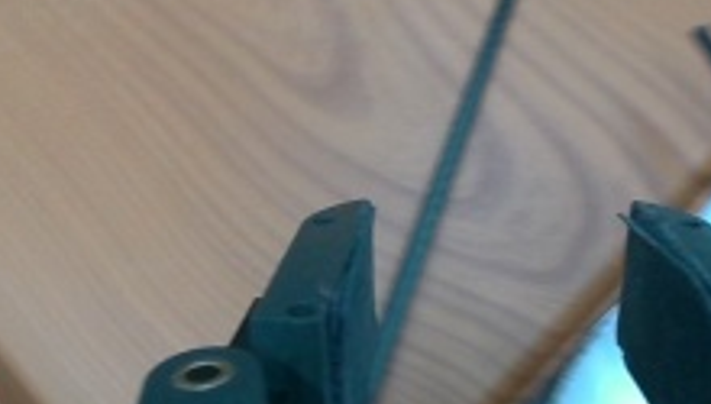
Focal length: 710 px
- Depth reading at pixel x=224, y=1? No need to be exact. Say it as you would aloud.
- nine inches
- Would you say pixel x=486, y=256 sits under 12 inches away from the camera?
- yes
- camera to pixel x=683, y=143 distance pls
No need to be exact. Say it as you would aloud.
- eight inches
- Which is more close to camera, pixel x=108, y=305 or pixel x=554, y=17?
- pixel x=108, y=305
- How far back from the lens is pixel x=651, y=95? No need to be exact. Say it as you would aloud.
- eight inches
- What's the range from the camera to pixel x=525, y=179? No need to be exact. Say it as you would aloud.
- eight inches
